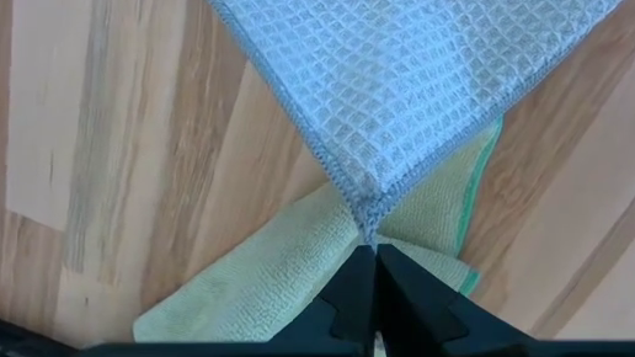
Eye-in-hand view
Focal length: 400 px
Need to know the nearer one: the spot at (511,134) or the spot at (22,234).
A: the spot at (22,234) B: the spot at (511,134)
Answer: B
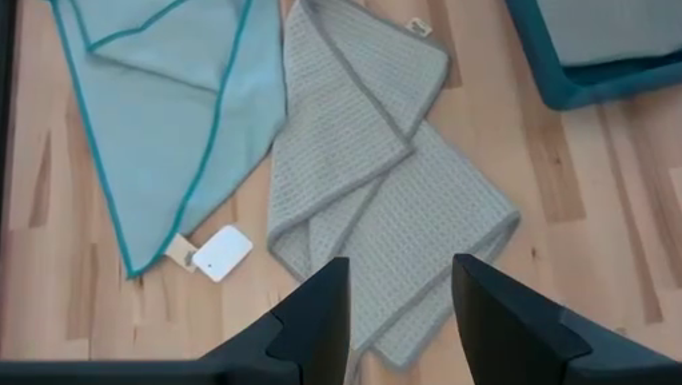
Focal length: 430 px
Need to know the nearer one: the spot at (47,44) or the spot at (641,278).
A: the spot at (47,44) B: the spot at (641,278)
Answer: B
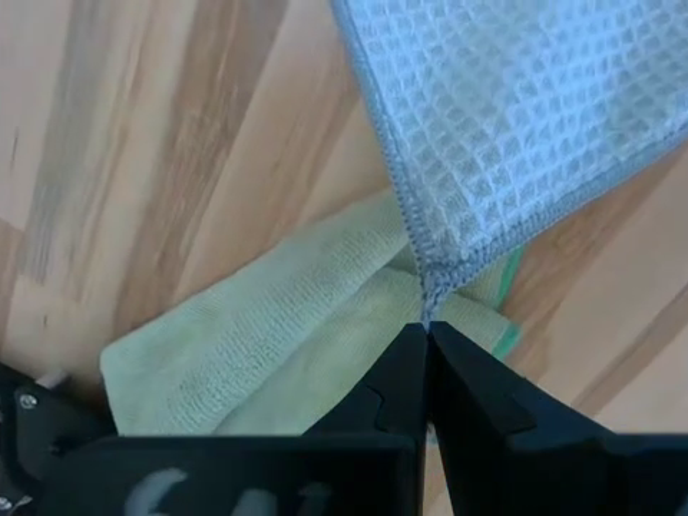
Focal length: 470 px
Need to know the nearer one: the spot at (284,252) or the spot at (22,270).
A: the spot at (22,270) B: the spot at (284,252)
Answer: B
